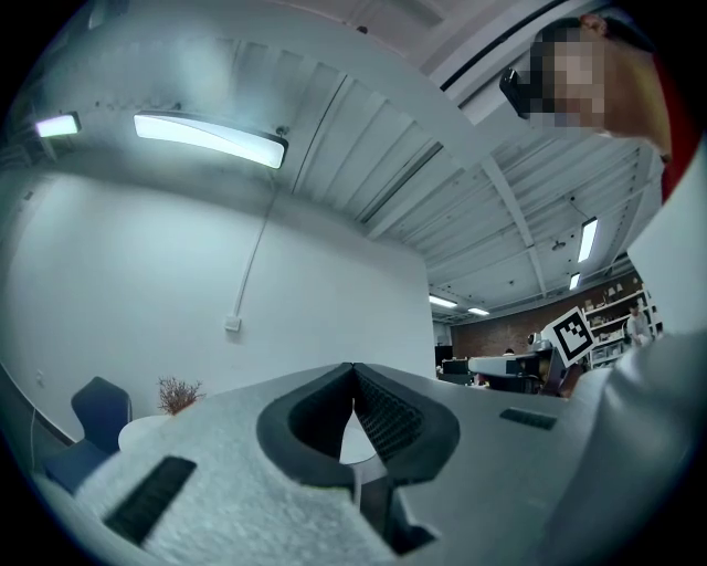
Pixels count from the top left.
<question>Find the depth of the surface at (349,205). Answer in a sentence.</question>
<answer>Looking through the camera, the surface at (349,205) is about 1.77 m away.</answer>
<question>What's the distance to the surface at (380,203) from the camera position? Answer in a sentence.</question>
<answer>Looking through the camera, the surface at (380,203) is about 1.73 m away.</answer>
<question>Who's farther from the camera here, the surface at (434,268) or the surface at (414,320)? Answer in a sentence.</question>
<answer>In this photo, of the surface at (434,268) and the surface at (414,320), the more distant one is the surface at (434,268).</answer>
